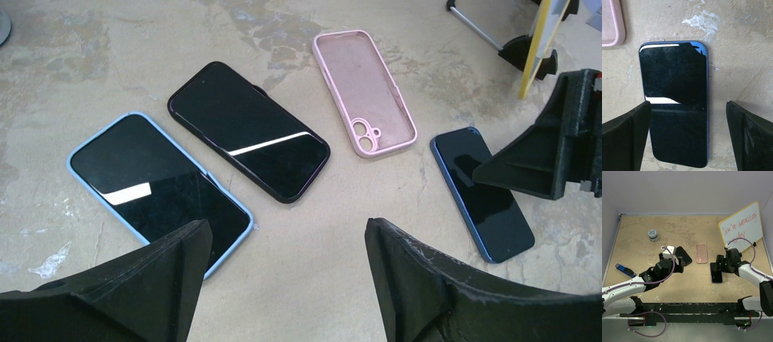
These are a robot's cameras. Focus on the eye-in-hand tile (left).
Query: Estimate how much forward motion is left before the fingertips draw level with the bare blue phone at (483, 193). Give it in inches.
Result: 4.9 inches
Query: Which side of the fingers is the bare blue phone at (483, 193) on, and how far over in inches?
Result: 7.9 inches right
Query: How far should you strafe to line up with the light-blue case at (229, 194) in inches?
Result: 2.3 inches left
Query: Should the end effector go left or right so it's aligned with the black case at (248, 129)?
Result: left
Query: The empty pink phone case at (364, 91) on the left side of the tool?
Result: no
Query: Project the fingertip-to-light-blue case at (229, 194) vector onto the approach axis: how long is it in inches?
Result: 3.2 inches
